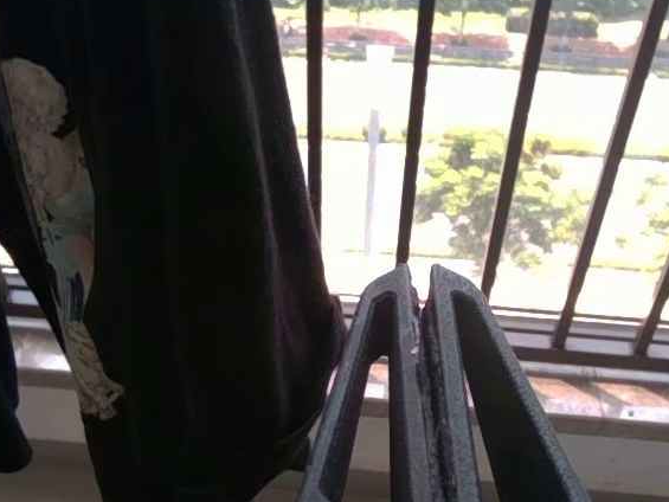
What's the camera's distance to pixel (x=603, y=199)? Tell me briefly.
Estimated at 107.2 cm.
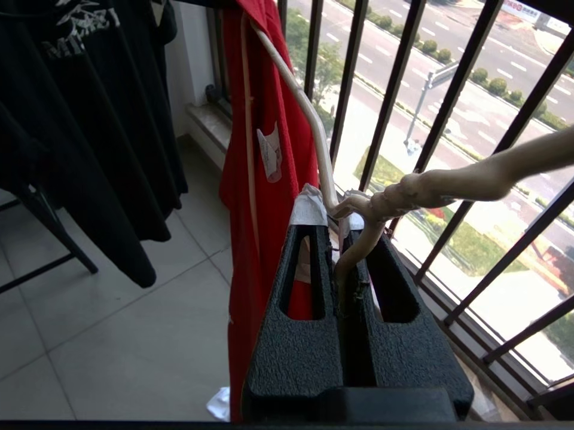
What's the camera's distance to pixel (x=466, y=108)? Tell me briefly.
Estimated at 73.3 cm.
